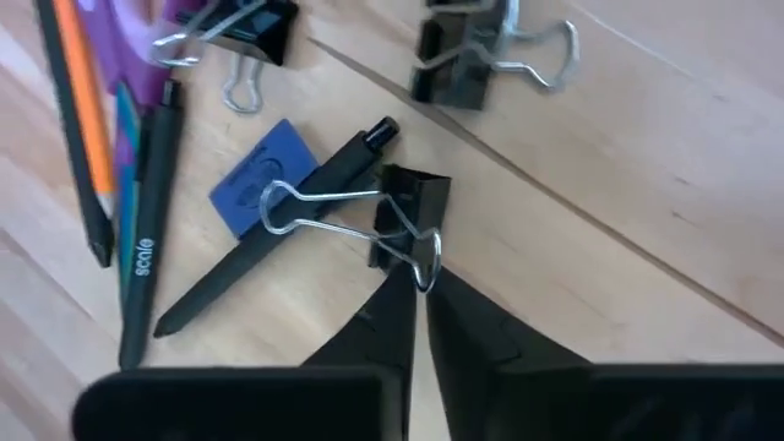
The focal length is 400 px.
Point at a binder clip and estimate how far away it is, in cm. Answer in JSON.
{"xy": [469, 34], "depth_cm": 10.0}
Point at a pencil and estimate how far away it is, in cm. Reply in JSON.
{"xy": [71, 34], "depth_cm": 16.0}
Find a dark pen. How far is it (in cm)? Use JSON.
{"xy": [336, 178], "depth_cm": 12.7}
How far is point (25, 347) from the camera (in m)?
0.23
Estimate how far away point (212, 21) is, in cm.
12.7
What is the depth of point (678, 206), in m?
0.10
